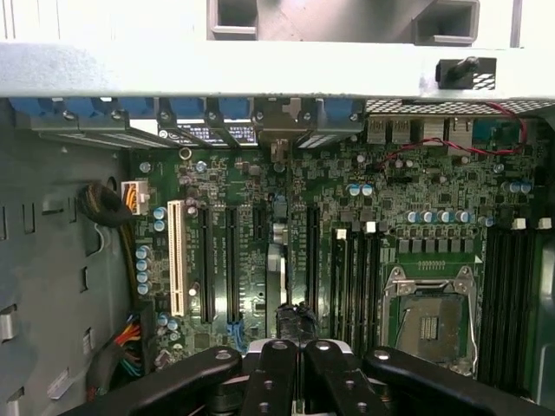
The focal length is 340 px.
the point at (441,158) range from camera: 26.1 cm
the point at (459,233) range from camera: 26.7 cm
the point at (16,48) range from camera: 10.1 cm
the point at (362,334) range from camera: 27.2 cm
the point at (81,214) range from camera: 20.0 cm
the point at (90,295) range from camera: 21.0 cm
